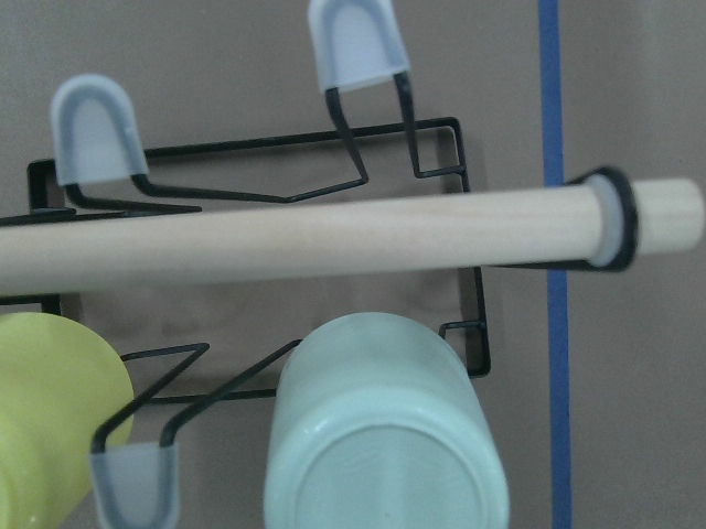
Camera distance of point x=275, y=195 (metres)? 0.276 metres.
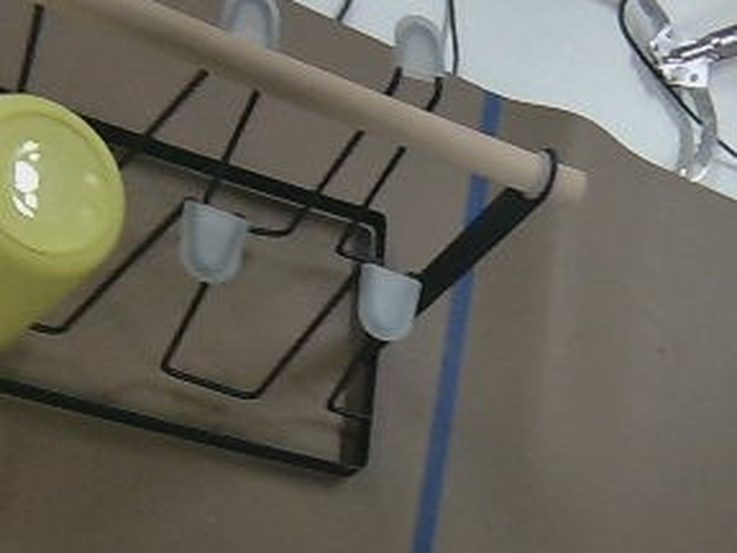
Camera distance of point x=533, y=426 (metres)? 0.595 metres.
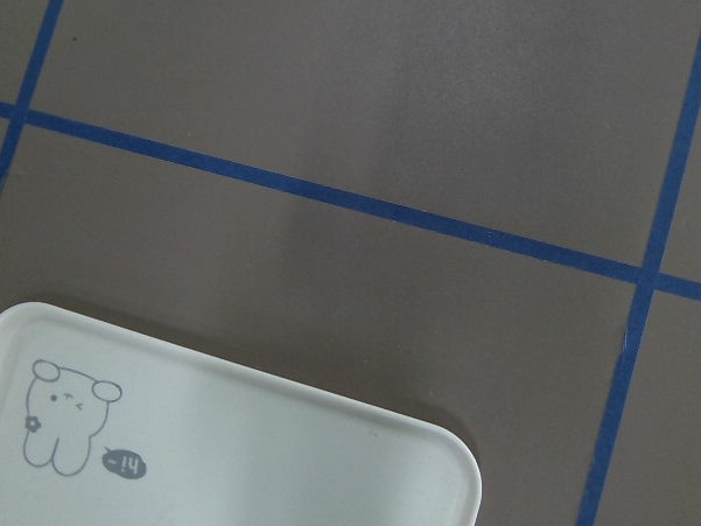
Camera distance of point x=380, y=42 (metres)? 0.335 metres.
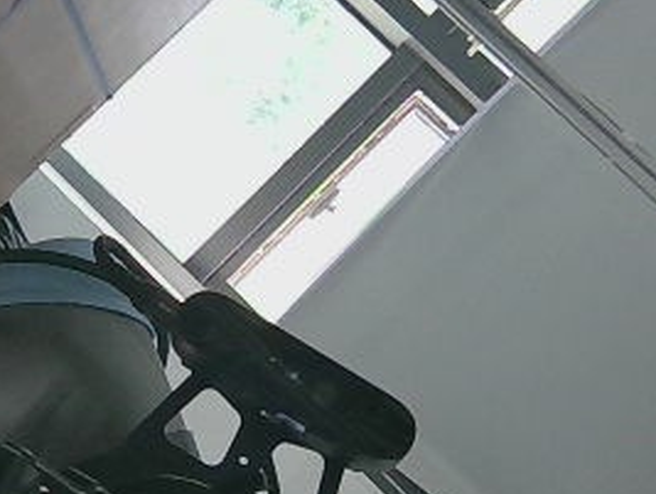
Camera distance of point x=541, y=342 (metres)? 2.577 metres.
